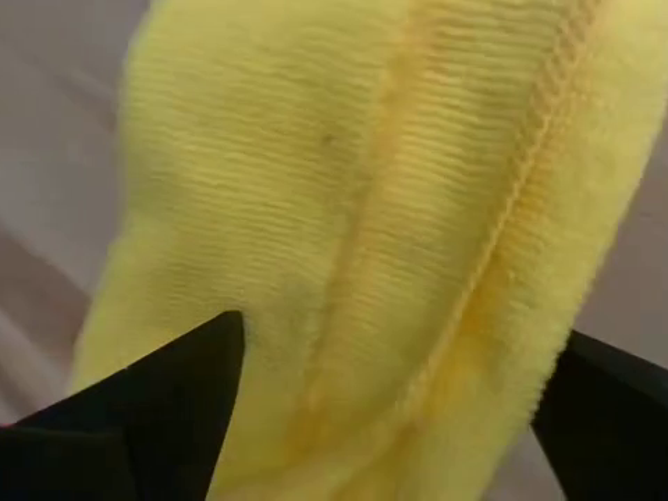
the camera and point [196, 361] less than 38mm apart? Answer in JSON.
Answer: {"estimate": false}
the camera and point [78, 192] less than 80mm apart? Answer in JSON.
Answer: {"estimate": false}
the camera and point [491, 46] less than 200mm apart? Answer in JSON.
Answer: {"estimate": true}
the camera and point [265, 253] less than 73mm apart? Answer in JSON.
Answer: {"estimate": false}
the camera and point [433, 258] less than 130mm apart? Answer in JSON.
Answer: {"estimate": true}
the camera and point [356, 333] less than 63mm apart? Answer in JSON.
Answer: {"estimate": false}
